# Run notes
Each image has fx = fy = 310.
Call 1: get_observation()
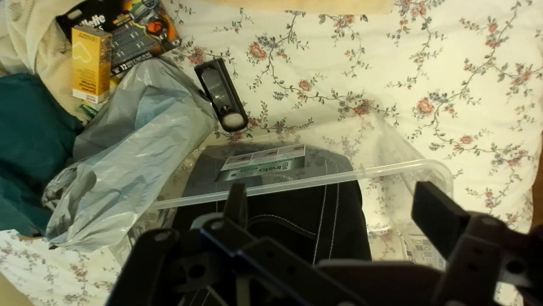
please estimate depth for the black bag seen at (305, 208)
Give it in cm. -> Around 55.3 cm.
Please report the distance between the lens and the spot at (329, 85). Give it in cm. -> Roughly 60.7 cm.
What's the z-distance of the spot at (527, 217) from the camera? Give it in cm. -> 70.2 cm.
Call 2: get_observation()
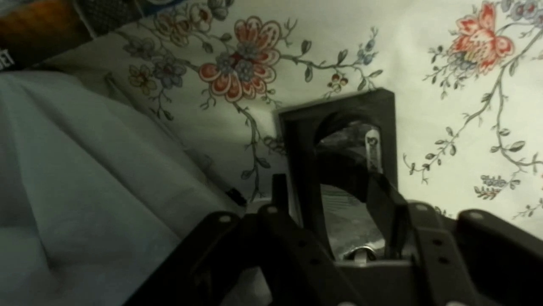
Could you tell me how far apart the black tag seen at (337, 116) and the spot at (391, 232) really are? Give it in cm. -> About 5.8 cm, straight-line.
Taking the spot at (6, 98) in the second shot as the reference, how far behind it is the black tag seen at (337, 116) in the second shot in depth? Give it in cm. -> Around 5.0 cm, I think.
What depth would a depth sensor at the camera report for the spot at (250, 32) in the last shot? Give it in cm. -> About 13.1 cm.
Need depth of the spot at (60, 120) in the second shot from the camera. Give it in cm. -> Maybe 10.0 cm.
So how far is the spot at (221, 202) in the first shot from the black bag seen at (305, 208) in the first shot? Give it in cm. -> Roughly 16.7 cm.
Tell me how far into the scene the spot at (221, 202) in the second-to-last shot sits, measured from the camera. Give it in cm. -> 60.5 cm.
